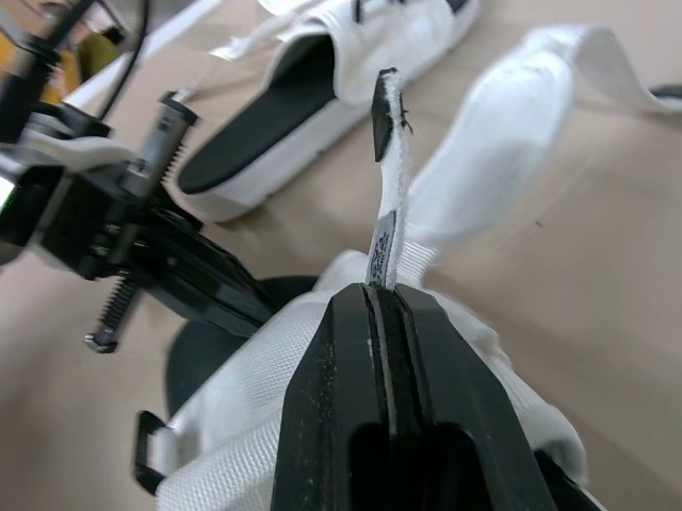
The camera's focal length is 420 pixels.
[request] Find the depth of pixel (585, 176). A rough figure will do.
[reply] 18 cm
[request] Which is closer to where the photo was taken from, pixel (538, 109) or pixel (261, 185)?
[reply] Pixel (538, 109)
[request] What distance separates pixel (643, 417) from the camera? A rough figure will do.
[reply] 12 cm
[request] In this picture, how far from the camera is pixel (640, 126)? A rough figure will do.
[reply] 18 cm
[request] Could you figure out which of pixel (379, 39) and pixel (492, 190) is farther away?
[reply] Pixel (379, 39)
